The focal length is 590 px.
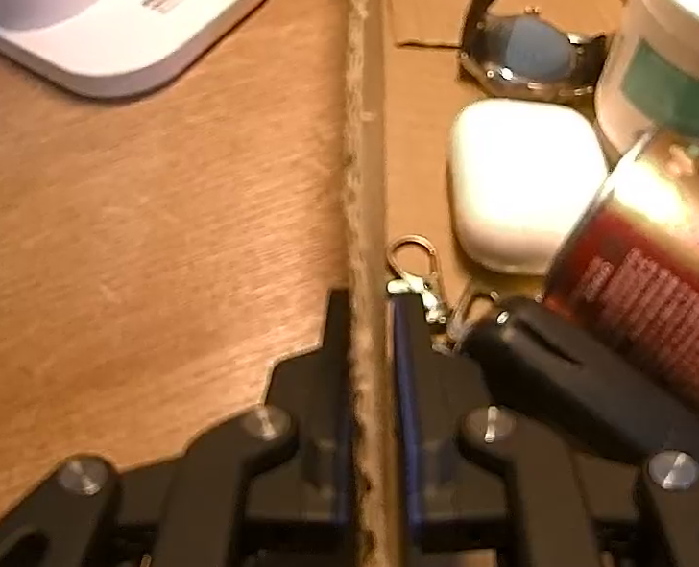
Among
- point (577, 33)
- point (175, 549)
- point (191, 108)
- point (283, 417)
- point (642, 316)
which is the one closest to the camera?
point (175, 549)

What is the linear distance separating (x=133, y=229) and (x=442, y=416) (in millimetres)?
108

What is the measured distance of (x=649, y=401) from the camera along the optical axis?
96 mm

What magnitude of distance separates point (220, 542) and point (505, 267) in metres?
0.105

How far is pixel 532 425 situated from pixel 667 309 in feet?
0.138

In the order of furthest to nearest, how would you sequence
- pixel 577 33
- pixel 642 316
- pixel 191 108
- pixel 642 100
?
pixel 577 33
pixel 191 108
pixel 642 100
pixel 642 316

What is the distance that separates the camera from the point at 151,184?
0.538ft

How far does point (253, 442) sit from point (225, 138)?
11.9 centimetres

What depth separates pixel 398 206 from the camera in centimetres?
16.3

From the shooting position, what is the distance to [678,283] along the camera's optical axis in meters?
0.098

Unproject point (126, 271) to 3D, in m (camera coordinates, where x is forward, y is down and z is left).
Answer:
(0.150, -0.001, 0.059)

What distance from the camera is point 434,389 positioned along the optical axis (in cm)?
8.9

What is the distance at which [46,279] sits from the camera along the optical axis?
0.146m

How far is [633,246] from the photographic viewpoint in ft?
0.336

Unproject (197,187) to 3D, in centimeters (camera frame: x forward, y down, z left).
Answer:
(16.5, -2.7, 4.4)

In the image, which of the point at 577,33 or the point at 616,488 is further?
the point at 577,33

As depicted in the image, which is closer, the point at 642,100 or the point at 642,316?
the point at 642,316

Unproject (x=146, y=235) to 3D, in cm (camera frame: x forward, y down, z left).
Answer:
(15.5, -1.2, 5.6)

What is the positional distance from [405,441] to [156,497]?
3.5cm

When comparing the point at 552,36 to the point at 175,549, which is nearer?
the point at 175,549

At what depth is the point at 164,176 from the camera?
0.165 meters

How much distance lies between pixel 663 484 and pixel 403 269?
9.7 cm

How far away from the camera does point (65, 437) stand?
0.416ft
